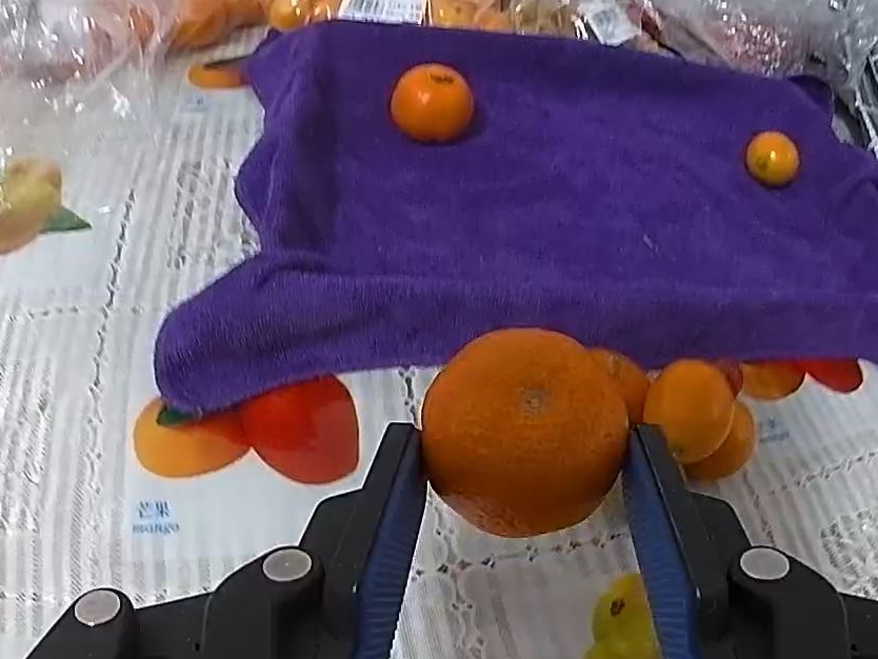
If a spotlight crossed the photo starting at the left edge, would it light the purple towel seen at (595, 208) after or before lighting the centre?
after
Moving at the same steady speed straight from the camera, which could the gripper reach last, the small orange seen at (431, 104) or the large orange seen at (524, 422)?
the small orange
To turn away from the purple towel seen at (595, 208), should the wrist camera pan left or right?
left
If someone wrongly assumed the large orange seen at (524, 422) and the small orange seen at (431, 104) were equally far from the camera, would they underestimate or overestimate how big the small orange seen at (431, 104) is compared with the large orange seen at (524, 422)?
underestimate
